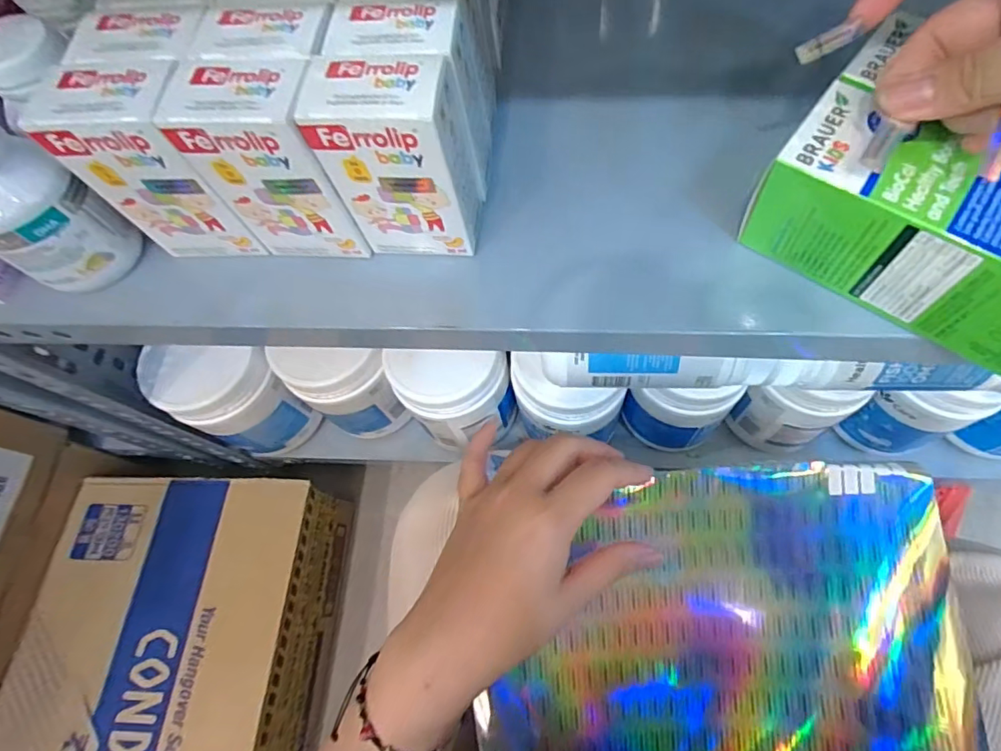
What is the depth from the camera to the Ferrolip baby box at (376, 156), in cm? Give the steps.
Edges: (387, 56), (387, 254)
Actual size across the line of sight ≈ 9.4 cm
Apparent size = 254 − 56 = 198 px
Focal length ≈ 520 px
Depth = focal length × actual size / apparent size = 520 × 9.4 / 198 = 24.7 cm
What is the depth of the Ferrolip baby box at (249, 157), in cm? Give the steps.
Edges: (177, 68), (371, 254)
Actual size across the line of sight ≈ 12.9 cm
Apparent size = √((371 − 177)² + (254 − 68)²) = 269 px
Depth = focal length × actual size / apparent size = 520 × 12.9 / 269 = 24.9 cm
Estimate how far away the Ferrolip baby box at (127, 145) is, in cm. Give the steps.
Edges: (52, 73), (266, 253)
Actual size across the line of sight ≈ 13.7 cm
Apparent size = √((266 − 52)² + (253 − 73)²) = 280 px
Depth = focal length × actual size / apparent size = 520 × 13.7 / 280 = 25.4 cm
